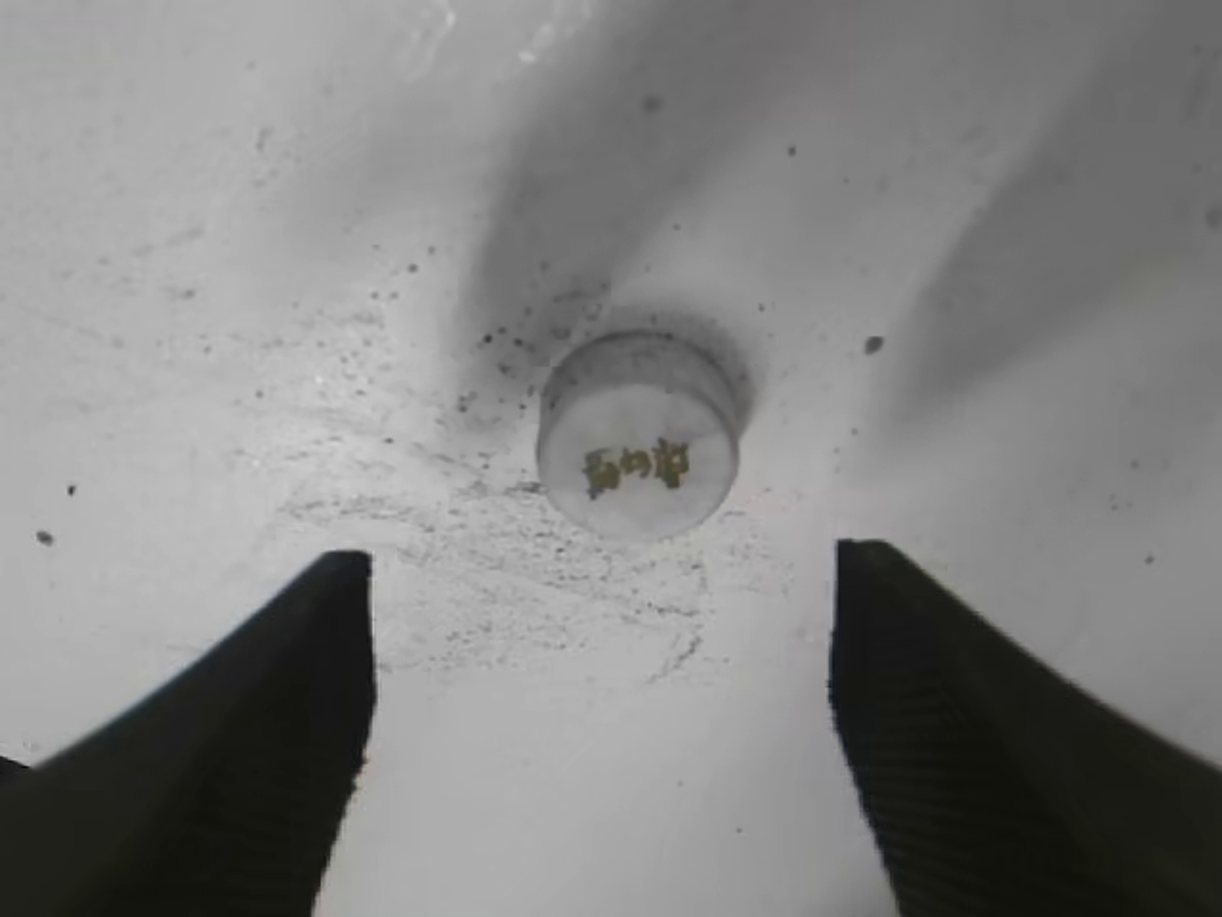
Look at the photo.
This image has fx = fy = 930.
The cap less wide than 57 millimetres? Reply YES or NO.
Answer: YES.
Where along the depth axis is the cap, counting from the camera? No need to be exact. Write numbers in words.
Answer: One hundred twenty-eight millimetres.
